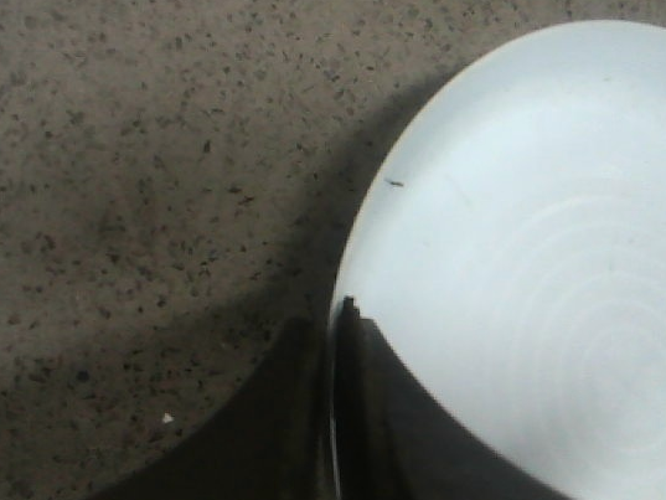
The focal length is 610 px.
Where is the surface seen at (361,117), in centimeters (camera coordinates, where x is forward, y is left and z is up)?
(17.5, -0.8, 3.9)

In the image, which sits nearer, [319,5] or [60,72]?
[60,72]

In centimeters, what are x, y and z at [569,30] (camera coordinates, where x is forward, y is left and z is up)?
(17.7, -6.9, 6.4)

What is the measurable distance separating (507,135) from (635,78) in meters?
0.047

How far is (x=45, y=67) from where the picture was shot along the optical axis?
15.8cm

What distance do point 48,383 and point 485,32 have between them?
160mm

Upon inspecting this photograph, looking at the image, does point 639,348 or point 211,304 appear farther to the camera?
point 639,348

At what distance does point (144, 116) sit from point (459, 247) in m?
0.092

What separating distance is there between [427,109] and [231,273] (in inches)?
2.70

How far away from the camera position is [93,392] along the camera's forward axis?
0.469 feet

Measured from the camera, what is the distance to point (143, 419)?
0.144 meters

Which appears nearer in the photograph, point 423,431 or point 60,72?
point 423,431

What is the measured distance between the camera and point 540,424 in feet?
0.548

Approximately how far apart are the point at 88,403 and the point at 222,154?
0.069 metres

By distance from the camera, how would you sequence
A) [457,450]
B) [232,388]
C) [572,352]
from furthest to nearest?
[572,352]
[232,388]
[457,450]

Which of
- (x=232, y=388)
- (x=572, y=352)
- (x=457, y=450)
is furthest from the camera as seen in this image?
(x=572, y=352)

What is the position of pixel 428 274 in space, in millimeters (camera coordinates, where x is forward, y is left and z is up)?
(164, -26, -7)

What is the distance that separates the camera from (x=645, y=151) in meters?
0.188

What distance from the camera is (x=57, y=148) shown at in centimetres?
15.4

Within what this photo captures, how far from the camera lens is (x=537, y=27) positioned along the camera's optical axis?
0.198 m

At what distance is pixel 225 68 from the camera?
16.9 centimetres

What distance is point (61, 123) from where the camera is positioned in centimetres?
15.5

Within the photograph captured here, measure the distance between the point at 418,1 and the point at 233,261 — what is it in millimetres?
102
